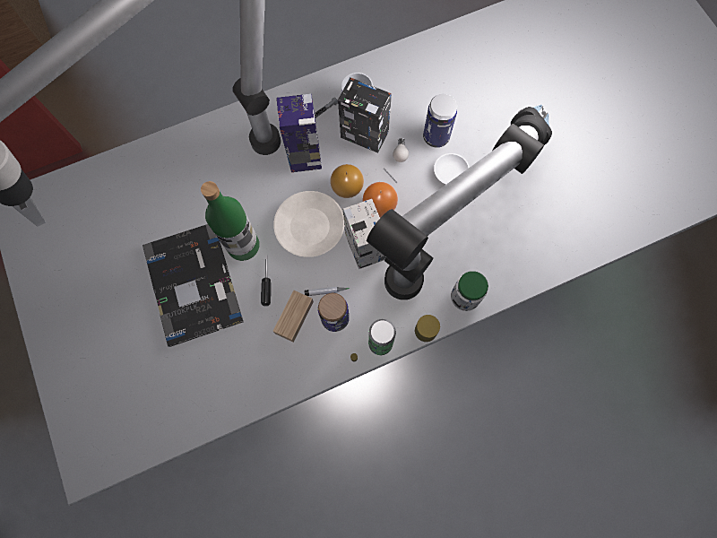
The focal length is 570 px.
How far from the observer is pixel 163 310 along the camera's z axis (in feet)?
4.092

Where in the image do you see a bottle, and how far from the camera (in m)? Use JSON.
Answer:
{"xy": [229, 223], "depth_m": 1.106}

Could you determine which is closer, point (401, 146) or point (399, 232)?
point (399, 232)

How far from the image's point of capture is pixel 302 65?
233.9 cm

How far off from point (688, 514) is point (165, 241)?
180.6 centimetres

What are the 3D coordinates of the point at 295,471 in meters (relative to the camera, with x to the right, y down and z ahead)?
(-0.209, 0.668, 1.870)

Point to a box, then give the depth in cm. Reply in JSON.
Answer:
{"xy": [364, 114], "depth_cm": 123.8}

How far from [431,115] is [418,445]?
1123 millimetres

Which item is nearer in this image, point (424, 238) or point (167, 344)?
point (424, 238)

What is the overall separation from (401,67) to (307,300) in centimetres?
65.7

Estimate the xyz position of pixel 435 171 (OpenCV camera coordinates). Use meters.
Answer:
(0.180, -0.229, 1.332)

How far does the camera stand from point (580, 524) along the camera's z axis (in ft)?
5.953

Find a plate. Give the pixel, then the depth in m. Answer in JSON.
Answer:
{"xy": [308, 223], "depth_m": 1.315}

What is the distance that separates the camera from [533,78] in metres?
1.431

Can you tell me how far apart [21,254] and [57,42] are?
66.7cm

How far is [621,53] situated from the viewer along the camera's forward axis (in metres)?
1.451

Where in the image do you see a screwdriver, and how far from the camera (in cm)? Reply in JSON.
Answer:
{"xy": [265, 288], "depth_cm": 125.3}

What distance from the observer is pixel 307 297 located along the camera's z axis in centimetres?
123.4

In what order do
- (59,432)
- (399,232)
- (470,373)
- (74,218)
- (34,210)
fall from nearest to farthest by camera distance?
1. (399,232)
2. (34,210)
3. (59,432)
4. (74,218)
5. (470,373)

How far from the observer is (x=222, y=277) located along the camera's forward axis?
126.9 centimetres

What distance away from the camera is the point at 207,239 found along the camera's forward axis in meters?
1.296
